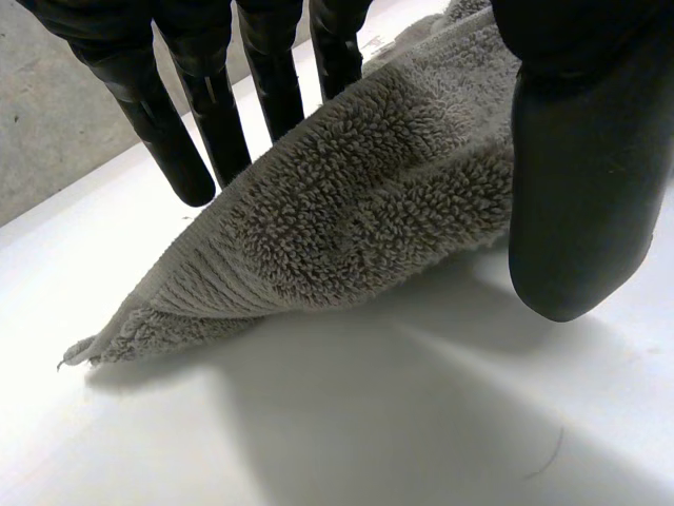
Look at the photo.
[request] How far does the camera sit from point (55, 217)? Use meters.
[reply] 0.480 m or so.
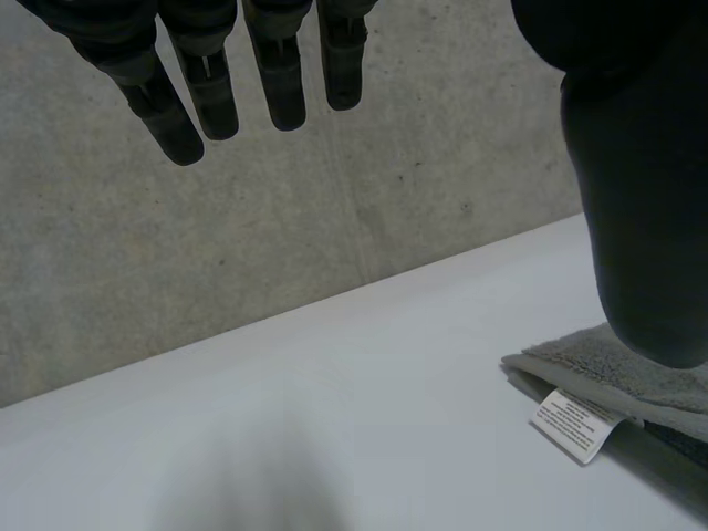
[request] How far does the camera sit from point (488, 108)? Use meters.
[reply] 0.756 m or so.
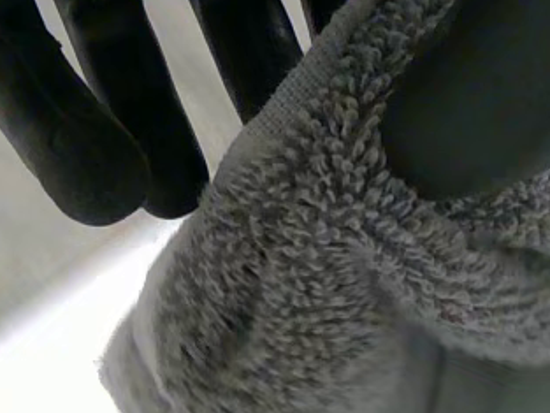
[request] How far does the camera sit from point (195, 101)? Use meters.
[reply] 0.669 m or so.
